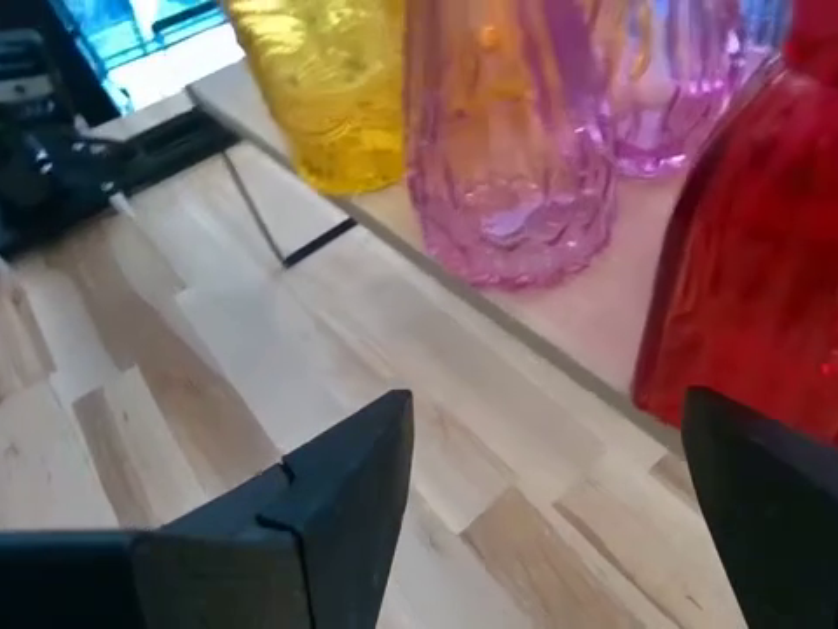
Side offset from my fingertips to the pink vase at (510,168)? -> 0.7 cm left.
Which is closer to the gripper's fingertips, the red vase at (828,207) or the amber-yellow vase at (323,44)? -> The red vase.
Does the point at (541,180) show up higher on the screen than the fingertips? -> Yes.
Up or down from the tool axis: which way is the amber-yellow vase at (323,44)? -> Up.
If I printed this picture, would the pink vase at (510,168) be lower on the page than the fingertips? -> No.
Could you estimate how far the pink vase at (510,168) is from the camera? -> 15.7 cm.
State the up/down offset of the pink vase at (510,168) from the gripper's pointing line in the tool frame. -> 3.9 cm up.
